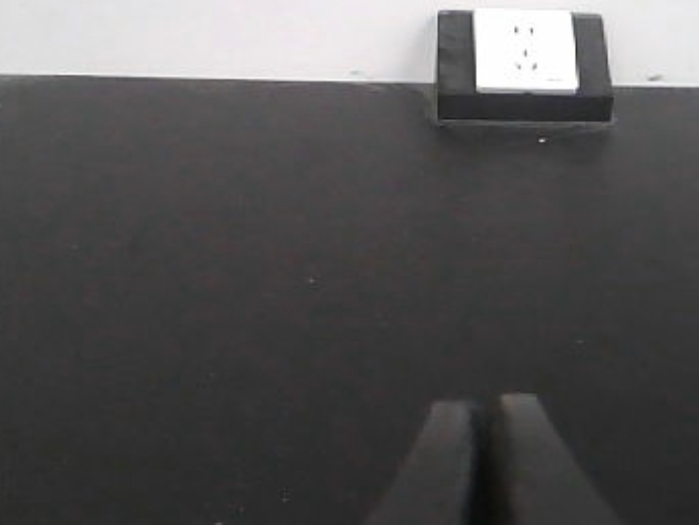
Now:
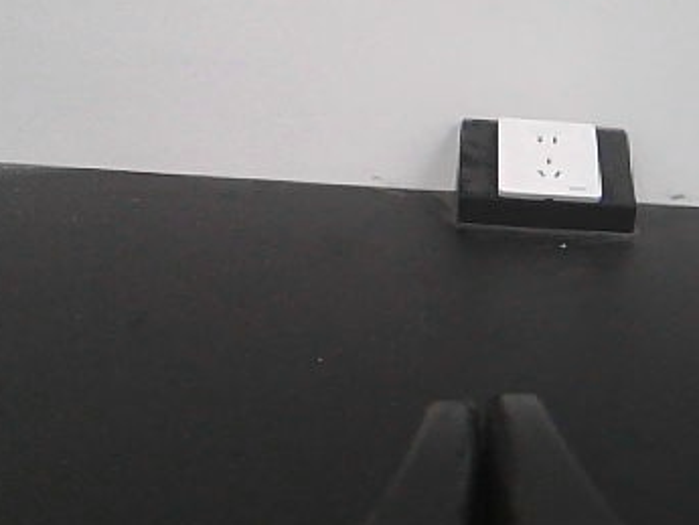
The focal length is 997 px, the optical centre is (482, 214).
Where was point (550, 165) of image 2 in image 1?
[526, 57]
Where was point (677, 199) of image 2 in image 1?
[655, 80]
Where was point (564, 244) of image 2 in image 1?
[543, 138]
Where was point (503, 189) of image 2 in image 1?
[481, 84]
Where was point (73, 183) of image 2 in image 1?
[54, 93]
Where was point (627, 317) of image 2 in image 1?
[603, 216]
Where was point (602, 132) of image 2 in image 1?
[578, 19]
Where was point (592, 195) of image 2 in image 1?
[569, 87]
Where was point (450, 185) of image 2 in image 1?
[429, 78]
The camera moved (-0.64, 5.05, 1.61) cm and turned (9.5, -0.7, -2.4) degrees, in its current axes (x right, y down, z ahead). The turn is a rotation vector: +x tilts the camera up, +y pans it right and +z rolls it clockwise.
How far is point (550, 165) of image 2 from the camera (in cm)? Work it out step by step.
Same point in image 1: (526, 57)
Lens distortion: small
Corrected for the turn = (526, 57) rotated by (-9.5, 0.7, 2.4) degrees = (541, 226)
Disparity in y = 226 - 165 = 61 px
Pixels from centre = 226 - 214 = 12 px
Depth = (focal length * move down - pixels from centre * move ahead) / disparity = (997 * 5.05 - 12 * 1.61) / 61 = (5034.85 - 19.32) / 61 = 5015.53 / 61 = 82.2 cm
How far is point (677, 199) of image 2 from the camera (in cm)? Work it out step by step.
Same point in image 1: (655, 80)
Lens distortion: small
Corrected for the turn = (655, 80) rotated by (-9.5, 0.7, 2.4) degrees = (668, 254)
Disparity in y = 254 - 199 = 55 px
Pixels from centre = 254 - 214 = 40 px
Depth = (focal length * move down - pixels from centre * move ahead) / disparity = (997 * 5.05 - 40 * 1.61) / 55 = (5034.85 - 64.4) / 55 = 4970.45 / 55 = 90.4 cm
